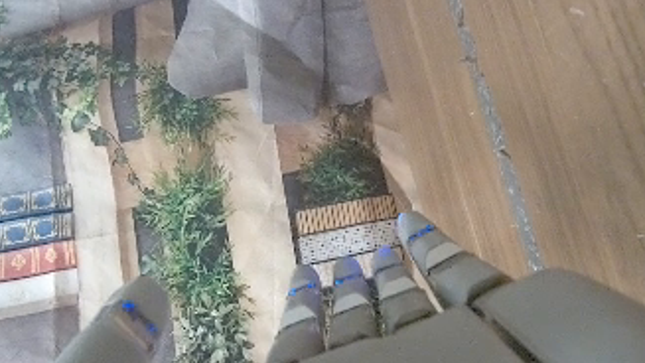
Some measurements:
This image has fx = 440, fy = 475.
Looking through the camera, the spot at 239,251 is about five hundred ten millimetres away.
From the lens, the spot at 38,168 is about five hundred forty-three millimetres away.
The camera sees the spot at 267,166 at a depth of five hundred twenty-five millimetres.
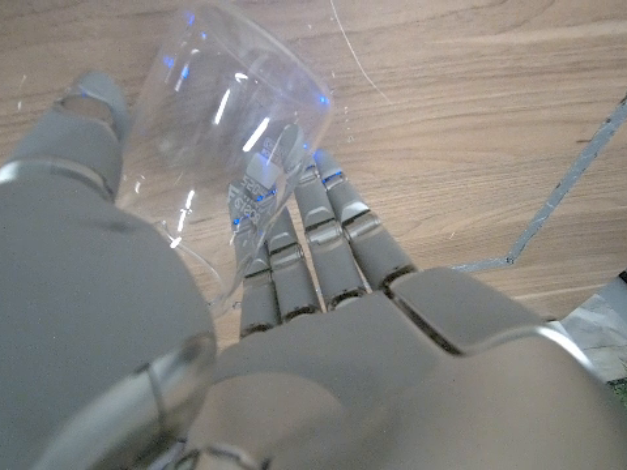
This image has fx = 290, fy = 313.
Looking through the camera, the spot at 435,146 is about two hundred forty-seven millimetres away.
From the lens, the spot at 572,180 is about three hundred four millimetres away.
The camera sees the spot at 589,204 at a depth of three hundred thirty-five millimetres.
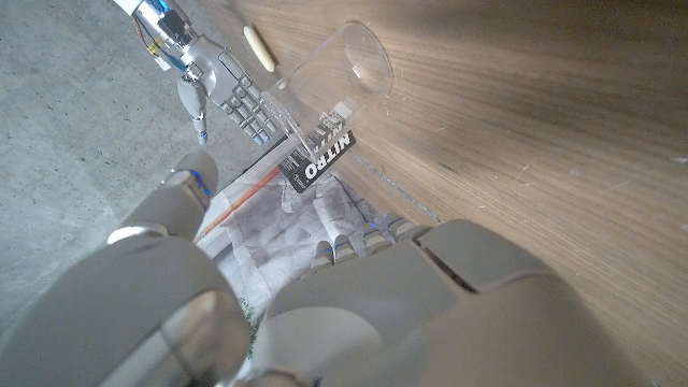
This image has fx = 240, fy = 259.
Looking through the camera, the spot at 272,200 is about eight hundred seventy-nine millimetres away.
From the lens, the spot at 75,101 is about seven hundred eight millimetres away.
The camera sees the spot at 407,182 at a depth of three hundred forty-seven millimetres.
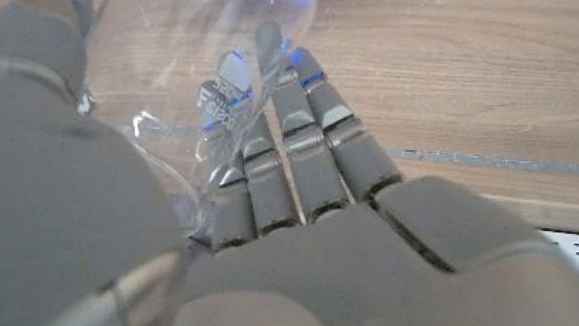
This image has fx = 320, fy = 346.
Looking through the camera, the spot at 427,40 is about two hundred thirty-one millimetres away.
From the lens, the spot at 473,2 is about two hundred three millimetres away.
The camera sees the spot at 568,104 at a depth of two hundred seventy-nine millimetres.
